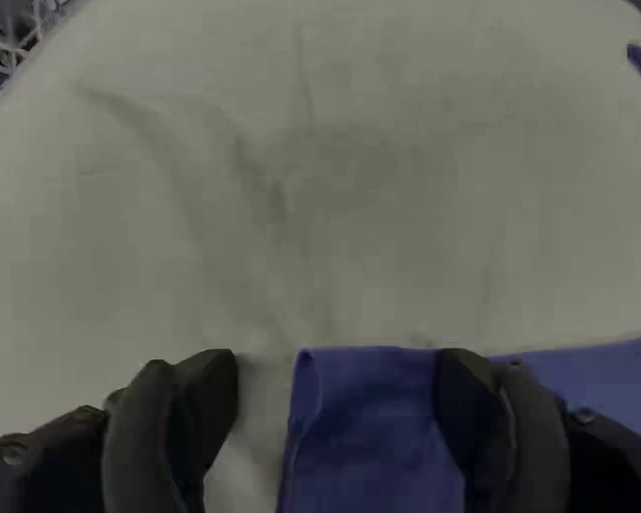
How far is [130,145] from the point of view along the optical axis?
14.0 cm

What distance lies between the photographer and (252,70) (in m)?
0.148

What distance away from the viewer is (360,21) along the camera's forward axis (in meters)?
0.157

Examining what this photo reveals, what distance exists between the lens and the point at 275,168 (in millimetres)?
121

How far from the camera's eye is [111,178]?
13.4 centimetres

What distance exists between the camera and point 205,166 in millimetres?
126

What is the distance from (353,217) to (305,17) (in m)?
0.176

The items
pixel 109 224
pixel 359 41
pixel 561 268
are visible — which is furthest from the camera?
pixel 359 41

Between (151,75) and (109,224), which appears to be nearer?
(109,224)

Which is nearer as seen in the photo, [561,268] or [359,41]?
[561,268]

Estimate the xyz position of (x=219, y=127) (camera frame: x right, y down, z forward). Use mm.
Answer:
(-54, -67, 134)

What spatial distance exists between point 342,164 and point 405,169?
0.027 m

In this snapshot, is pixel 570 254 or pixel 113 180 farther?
pixel 113 180

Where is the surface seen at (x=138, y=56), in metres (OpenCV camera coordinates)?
(-0.170, -0.176, 0.181)

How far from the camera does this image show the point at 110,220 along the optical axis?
124mm

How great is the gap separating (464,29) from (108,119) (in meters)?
0.275

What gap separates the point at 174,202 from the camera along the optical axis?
122 mm

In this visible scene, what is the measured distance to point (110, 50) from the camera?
202 millimetres

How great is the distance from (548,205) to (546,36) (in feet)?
0.649

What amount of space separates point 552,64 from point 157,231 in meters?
0.283

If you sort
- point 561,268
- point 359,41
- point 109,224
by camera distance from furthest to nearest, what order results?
point 359,41 → point 109,224 → point 561,268

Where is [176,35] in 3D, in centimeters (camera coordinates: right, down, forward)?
(-13.4, -19.5, 18.3)

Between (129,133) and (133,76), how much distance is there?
0.080 metres
